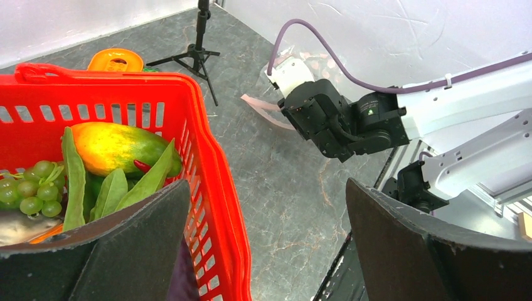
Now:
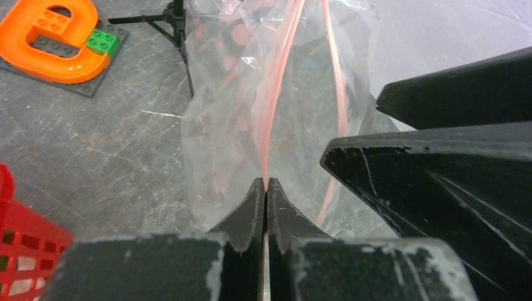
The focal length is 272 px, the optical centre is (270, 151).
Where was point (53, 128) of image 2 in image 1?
hidden
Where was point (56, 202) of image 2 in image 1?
hidden
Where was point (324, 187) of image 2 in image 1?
hidden
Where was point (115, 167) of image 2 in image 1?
hidden
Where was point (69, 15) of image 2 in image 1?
[125, 63]
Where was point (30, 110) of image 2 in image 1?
hidden
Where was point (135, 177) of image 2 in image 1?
hidden
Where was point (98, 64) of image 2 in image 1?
hidden
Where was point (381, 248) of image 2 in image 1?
on the gripper
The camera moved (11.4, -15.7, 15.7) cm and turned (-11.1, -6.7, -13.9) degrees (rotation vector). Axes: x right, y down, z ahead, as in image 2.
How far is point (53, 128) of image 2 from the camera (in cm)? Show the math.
In image 1: hidden, so can't triangulate
Depth by eye ≈ 35.9 cm
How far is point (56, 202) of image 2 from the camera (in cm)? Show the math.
In image 1: hidden, so can't triangulate
Depth by eye ≈ 33.4 cm
